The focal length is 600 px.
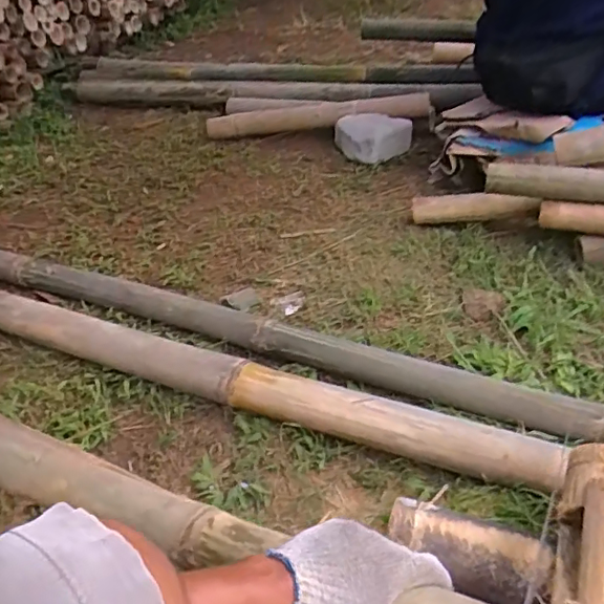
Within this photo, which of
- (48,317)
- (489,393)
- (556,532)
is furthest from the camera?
(48,317)

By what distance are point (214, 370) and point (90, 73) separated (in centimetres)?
190.5

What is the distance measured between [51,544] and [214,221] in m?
1.258

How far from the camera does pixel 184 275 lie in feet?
4.211

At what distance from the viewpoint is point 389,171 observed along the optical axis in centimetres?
162.5

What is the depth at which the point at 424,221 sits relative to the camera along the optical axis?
52.93 inches

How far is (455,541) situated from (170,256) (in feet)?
3.071

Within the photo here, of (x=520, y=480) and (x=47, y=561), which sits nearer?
(x=47, y=561)

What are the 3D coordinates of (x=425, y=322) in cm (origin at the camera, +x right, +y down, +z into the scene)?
(22.7, 3.8, 109.6)

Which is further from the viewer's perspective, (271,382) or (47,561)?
(271,382)

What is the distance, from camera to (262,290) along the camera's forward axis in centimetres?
122.1

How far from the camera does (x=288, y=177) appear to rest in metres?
1.634

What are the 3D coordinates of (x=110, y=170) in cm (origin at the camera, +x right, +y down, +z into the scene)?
(-59.6, -41.0, 185.4)

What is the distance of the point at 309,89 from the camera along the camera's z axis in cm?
201.3

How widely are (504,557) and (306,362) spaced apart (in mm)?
459

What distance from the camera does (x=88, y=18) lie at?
251.2 cm

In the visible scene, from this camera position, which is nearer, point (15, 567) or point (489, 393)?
point (15, 567)

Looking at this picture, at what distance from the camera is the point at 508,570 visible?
0.626 metres

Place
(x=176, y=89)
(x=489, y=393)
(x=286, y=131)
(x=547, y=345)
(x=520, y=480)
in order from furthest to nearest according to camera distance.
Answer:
1. (x=176, y=89)
2. (x=286, y=131)
3. (x=547, y=345)
4. (x=489, y=393)
5. (x=520, y=480)

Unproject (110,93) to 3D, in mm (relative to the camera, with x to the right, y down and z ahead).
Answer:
(-709, -771, 2204)

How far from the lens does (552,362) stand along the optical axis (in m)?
0.964

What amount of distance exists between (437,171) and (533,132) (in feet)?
0.773

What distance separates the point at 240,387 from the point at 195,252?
0.530 m
